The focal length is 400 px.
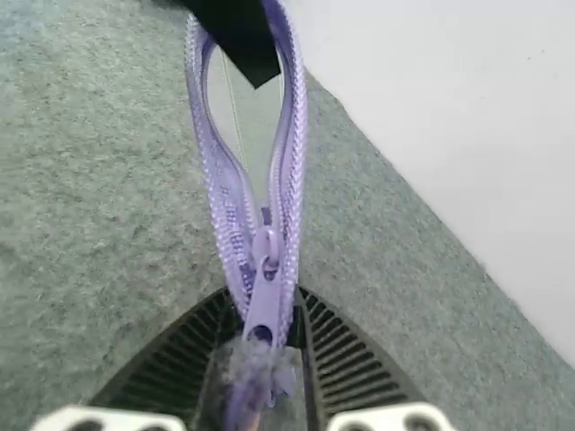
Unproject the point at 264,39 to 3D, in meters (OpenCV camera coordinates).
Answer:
(-0.009, -0.051, 0.116)

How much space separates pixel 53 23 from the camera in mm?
379

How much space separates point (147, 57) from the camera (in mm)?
411

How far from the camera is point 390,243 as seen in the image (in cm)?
41.5

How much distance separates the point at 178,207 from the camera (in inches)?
12.73

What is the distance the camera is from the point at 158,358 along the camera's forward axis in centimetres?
9.0

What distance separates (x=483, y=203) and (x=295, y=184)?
15.67 inches

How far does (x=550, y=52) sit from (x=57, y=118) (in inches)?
17.10

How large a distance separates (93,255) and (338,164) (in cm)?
27.0

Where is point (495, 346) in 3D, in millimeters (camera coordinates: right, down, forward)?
(194, 126, 395)

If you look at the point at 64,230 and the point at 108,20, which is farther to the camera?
the point at 108,20

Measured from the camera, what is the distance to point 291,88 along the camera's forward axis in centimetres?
12.5

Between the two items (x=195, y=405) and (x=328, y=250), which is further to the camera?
(x=328, y=250)

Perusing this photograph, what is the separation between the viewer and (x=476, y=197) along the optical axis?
46.0 cm

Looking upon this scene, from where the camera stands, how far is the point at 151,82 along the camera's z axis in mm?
395

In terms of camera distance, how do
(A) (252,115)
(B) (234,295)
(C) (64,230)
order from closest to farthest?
(B) (234,295) < (C) (64,230) < (A) (252,115)

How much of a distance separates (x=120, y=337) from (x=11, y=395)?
0.199 feet
